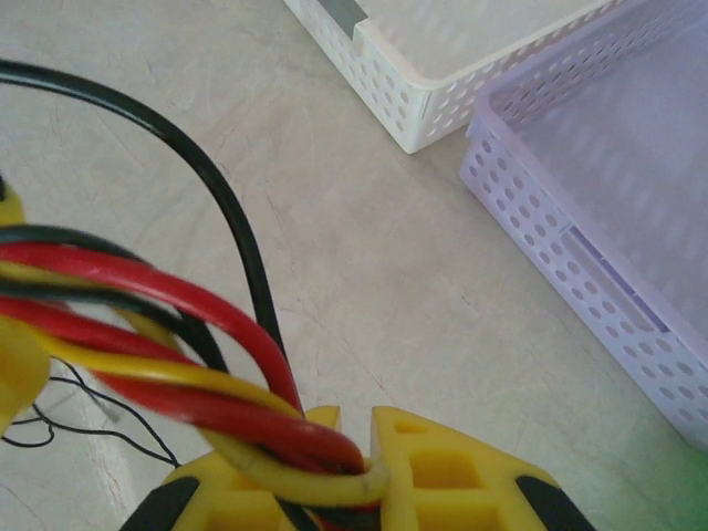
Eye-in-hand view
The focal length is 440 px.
Give me the depth of the surface at (612, 257). [cm] 21.5 cm
How far off is the surface at (509, 355) from whoever took this picture? [cm] 27.9 cm
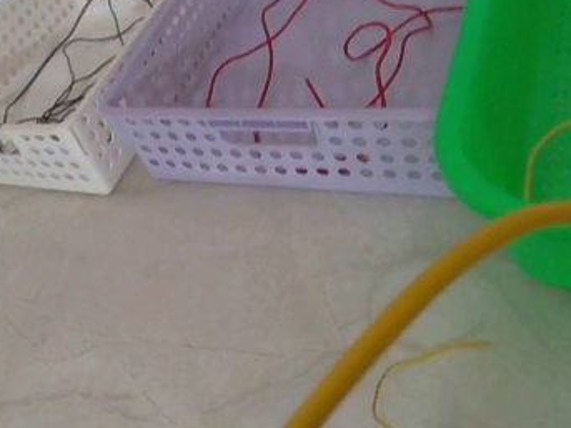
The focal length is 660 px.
Give me the depth of the surface at (505, 353). [cm] 35.9 cm
How far off is the surface at (403, 262) from whoever took this picture? [cm] 41.1 cm
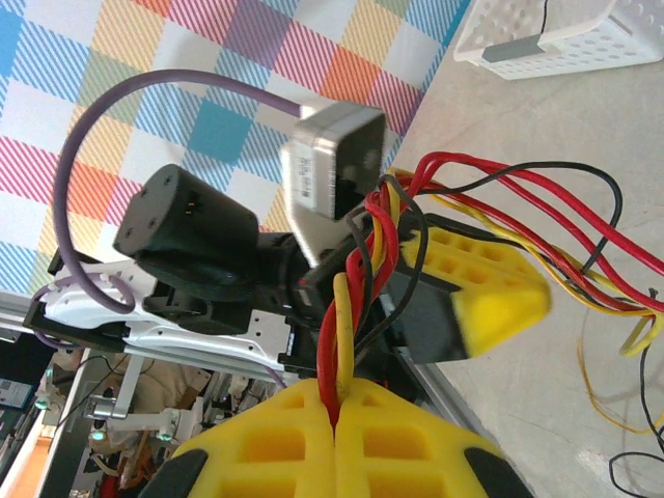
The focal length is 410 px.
Give me the depth of the surface at (302, 351). [cm] 48.3 cm
How far off is the surface at (78, 74) from whoever took this picture? [cm] 62.0 cm
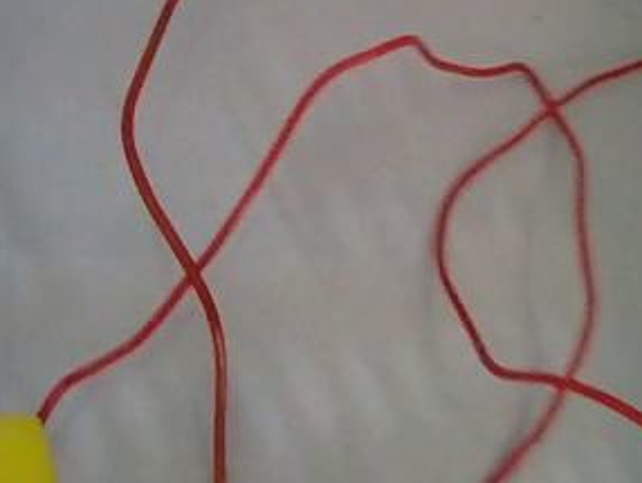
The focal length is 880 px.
Give me the depth of the surface at (488, 340). [cm] 27.6 cm
How far off is the surface at (506, 3) from whoever took this picture? [cm] 29.5 cm
